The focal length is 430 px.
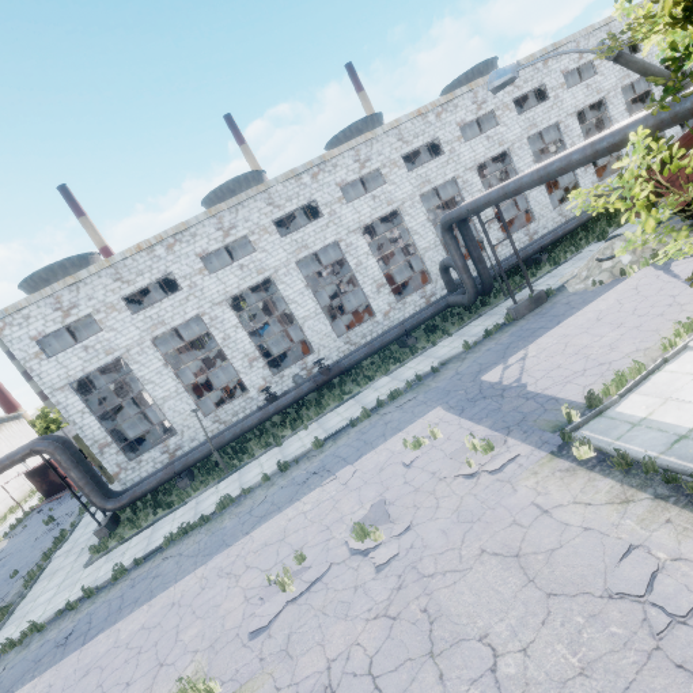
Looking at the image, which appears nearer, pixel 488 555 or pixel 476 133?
pixel 488 555

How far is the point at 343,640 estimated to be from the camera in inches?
293

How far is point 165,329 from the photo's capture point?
24606mm

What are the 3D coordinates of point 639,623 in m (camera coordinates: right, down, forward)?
(3.81, 3.59, 5.10)

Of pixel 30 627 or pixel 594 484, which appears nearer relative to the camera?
pixel 594 484

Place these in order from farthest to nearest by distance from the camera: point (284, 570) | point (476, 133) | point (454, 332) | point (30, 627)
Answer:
point (476, 133), point (454, 332), point (30, 627), point (284, 570)

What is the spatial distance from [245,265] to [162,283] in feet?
54.4

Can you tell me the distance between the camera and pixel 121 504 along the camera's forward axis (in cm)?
2028

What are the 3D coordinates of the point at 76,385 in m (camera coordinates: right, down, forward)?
(-15.75, 2.40, 26.85)

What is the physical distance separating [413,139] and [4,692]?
99.8 ft

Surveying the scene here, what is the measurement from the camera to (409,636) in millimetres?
6779

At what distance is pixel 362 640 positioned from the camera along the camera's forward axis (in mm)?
7223

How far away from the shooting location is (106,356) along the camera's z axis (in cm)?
2397

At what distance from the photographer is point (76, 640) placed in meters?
12.7

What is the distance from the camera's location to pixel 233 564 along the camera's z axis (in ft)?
39.4

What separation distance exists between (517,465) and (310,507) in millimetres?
6297

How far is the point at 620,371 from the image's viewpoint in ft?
32.9

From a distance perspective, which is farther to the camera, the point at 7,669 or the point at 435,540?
the point at 7,669

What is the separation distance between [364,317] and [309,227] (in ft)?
23.8

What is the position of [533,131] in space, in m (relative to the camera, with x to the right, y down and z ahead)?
(12.73, -14.48, 29.74)

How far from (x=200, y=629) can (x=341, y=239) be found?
2147cm

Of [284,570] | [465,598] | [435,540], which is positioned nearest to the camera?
[465,598]

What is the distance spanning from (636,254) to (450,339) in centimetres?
849
